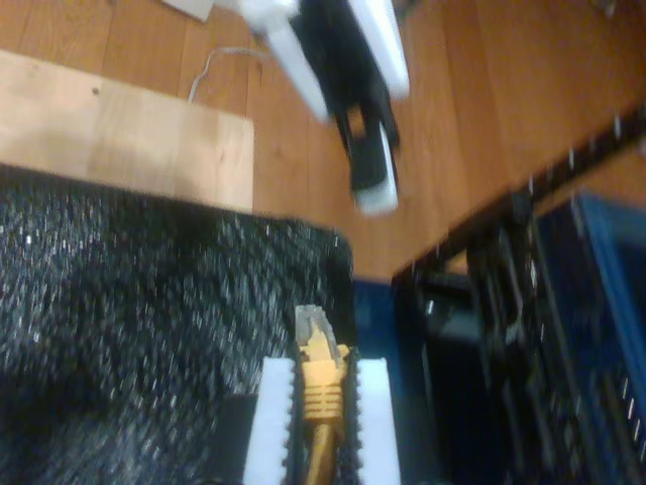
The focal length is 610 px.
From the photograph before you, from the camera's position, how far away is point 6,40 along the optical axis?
1.587 meters

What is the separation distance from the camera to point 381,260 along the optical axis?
1.861 meters

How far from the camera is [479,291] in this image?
53.5 cm

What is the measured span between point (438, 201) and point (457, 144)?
29.1 centimetres

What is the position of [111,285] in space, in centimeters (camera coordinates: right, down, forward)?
(-17.4, 3.6, 49.1)

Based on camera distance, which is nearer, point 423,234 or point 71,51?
point 71,51

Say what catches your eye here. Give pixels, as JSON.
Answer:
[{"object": "cable", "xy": [323, 389]}]

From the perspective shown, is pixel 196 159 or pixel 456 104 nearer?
pixel 196 159

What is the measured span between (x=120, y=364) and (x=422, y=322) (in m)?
0.308

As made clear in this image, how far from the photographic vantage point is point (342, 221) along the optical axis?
185.2cm

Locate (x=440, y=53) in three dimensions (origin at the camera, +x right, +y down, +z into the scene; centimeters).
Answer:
(43.4, -73.7, 243.4)

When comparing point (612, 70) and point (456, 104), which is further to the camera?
point (612, 70)

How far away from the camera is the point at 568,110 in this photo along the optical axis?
105.50 inches

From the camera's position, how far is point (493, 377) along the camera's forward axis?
0.506 meters

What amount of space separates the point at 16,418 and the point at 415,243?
1606mm

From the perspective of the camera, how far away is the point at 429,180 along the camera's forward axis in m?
2.103

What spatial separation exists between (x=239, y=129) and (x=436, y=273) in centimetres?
29.3

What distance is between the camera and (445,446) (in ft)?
1.934
